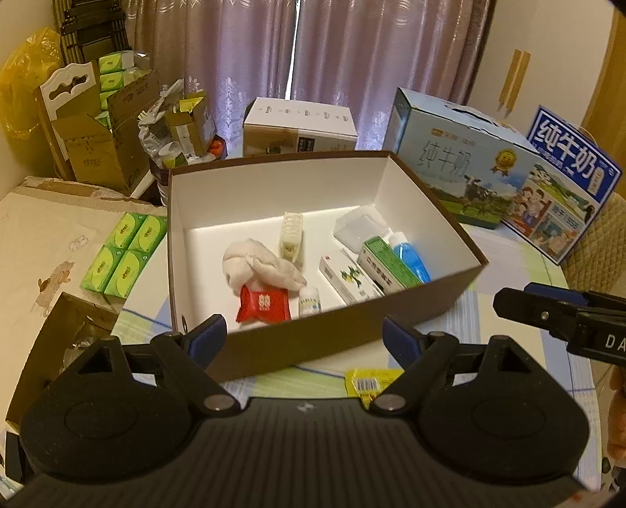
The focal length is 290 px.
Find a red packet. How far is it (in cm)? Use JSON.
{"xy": [263, 307], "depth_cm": 33.3}
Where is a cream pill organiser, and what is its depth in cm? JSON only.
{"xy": [291, 238], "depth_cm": 37.2}
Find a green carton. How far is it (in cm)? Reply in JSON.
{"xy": [391, 262], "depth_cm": 36.1}
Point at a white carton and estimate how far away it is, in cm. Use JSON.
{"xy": [297, 125], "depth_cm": 43.0}
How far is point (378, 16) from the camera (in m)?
0.975
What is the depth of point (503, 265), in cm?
46.4
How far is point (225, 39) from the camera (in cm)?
112.7
